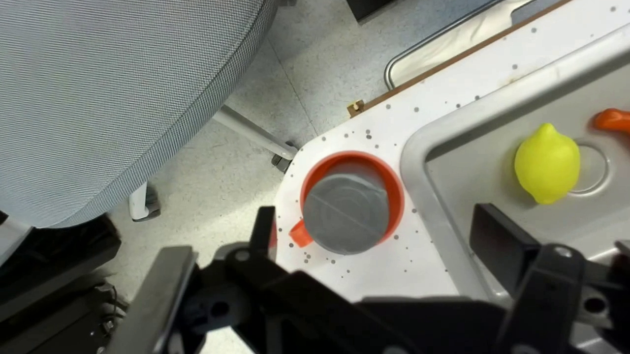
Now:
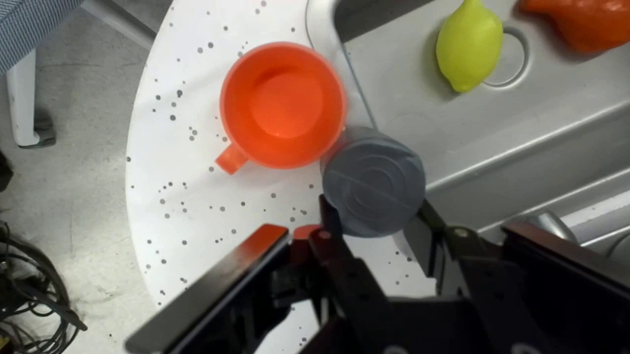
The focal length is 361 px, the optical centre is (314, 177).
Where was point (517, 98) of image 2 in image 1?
[602, 204]
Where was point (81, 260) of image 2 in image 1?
hidden
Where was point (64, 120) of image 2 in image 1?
[163, 195]
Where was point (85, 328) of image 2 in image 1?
out of view
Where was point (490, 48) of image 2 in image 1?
[569, 171]
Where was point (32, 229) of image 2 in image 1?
[132, 291]
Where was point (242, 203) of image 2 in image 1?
hidden
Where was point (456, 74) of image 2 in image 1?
[537, 191]
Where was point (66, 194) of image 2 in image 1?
hidden
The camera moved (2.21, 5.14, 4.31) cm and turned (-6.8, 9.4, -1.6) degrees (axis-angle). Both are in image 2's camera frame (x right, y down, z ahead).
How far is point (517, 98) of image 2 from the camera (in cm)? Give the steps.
Same point in image 1: (602, 204)
Lens distortion: small
Corrected for the turn = (602, 204) rotated by (6.8, -9.4, 1.6) degrees = (515, 167)
Parallax in y = 167 − 98 = 69 px
Pixels from centre = 167 − 177 = -10 px
Depth = (focal length × move down − pixels from centre × move ahead) ÷ parallax = (361 × 5.14 − (-10) × 4.31) ÷ 69 = (1855.54 − (-43.1)) ÷ 69 = 1898.64 ÷ 69 = 27.5 cm
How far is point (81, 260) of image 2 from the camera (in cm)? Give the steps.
Same point in image 1: hidden, so can't triangulate
Depth by eye ≈ 82.9 cm
